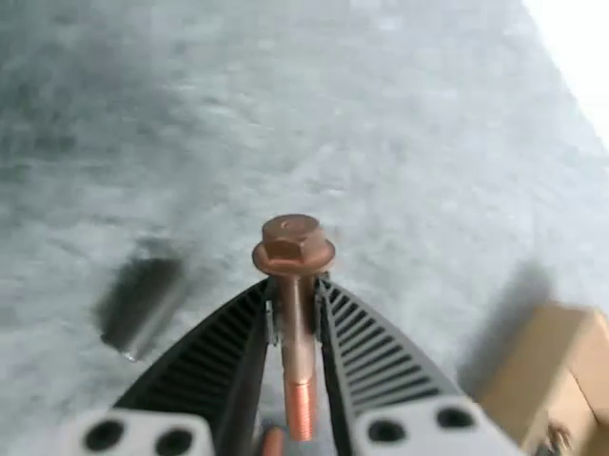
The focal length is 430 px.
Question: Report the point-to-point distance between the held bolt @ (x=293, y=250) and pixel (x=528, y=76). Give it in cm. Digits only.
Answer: 27.2

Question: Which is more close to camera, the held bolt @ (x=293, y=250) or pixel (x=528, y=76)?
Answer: held bolt @ (x=293, y=250)

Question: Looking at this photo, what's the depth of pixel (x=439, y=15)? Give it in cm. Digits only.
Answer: 25.1

